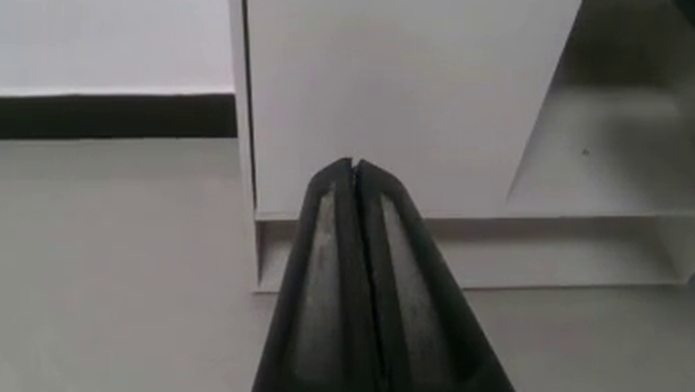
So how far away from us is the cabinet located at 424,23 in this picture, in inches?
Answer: I'd say 16.5 in.
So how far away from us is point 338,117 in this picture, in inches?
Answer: I'd say 18.4 in.
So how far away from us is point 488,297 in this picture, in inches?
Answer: I'd say 26.0 in.
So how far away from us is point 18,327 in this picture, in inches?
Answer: I'd say 22.7 in.
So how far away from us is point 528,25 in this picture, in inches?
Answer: I'd say 16.9 in.
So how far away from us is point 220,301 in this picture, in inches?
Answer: I'd say 24.3 in.
